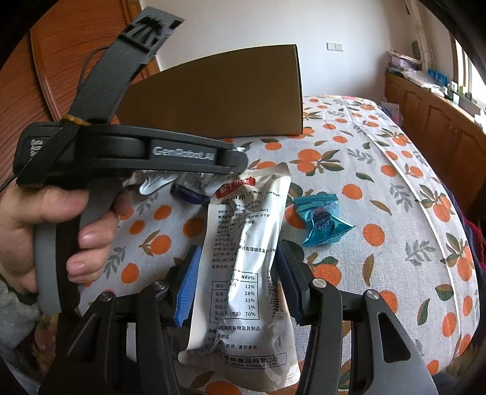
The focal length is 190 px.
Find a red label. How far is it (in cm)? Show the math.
Location: (227, 188)
Edge pixels: (216, 193), (254, 179)
Apparent size = √((254 − 216)² + (193 − 179)²) = 40 px
True size ≈ 3.6 cm
Depth = focal length × true size ÷ apparent size = 190 × 3.6 ÷ 40 = 17.1 cm
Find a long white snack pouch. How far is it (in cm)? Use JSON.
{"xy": [242, 334], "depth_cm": 7.4}
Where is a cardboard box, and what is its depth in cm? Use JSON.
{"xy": [242, 92], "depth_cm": 20.2}
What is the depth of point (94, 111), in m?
0.060
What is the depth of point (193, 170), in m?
0.098
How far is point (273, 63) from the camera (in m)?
0.165
